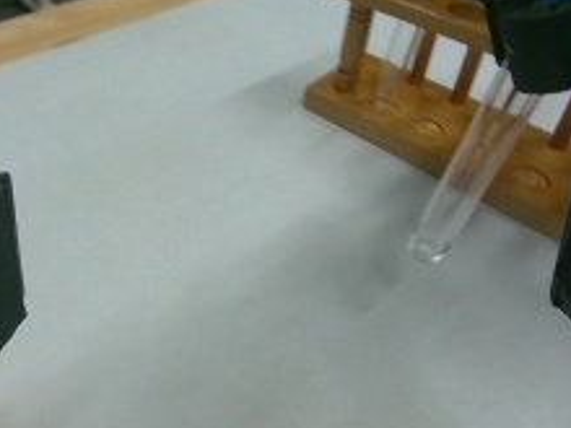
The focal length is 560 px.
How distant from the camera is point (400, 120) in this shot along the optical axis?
0.328 meters

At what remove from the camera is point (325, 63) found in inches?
15.52

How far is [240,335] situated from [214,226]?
0.061 m

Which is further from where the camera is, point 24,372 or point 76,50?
point 76,50

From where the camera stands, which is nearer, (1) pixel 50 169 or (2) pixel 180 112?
(1) pixel 50 169

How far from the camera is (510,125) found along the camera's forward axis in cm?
17.2

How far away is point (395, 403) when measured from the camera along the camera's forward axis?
0.220m

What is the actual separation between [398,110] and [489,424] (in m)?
0.181

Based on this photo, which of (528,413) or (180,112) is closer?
(528,413)

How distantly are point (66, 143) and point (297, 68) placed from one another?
16.7cm

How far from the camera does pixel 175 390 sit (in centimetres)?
21.0

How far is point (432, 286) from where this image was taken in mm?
262

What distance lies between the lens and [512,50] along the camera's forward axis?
0.151 metres

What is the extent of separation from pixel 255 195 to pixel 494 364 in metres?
0.132

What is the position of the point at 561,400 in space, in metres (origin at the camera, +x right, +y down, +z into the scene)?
(0.105, 0.071, 0.230)

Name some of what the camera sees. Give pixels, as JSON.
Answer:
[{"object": "blue-capped tube", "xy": [478, 159]}]

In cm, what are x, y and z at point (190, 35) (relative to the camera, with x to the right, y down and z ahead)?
(-7.1, -13.3, 40.5)

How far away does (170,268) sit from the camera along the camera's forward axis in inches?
9.83
